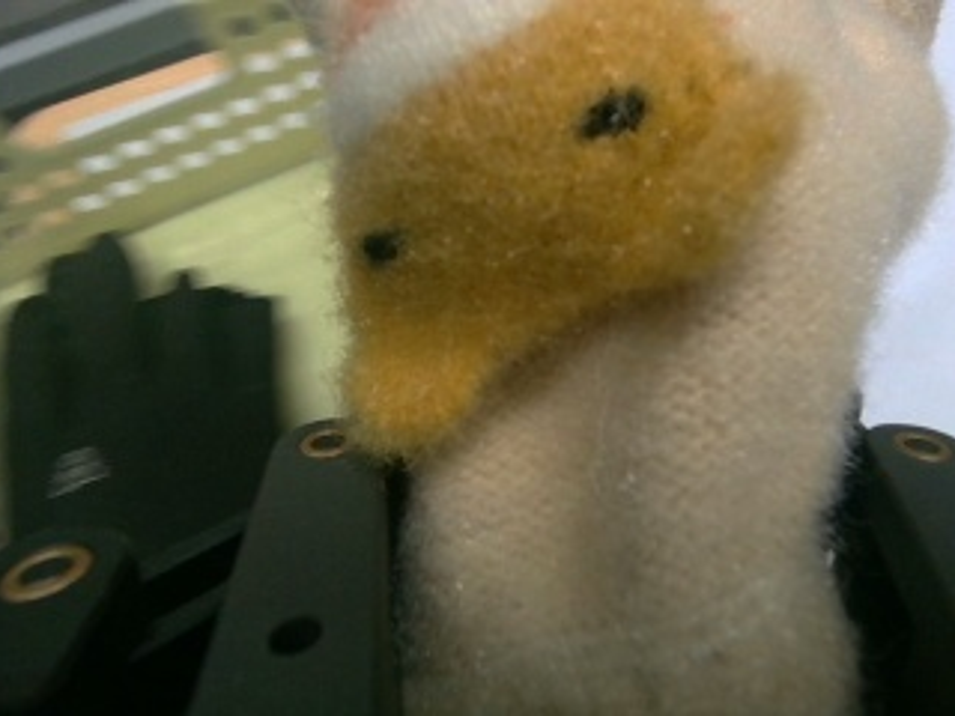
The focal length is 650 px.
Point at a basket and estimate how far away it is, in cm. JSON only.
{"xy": [138, 135], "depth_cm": 24.8}
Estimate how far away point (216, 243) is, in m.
0.272
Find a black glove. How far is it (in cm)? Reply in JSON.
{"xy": [138, 371], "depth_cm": 22.5}
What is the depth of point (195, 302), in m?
0.236
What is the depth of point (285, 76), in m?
0.251
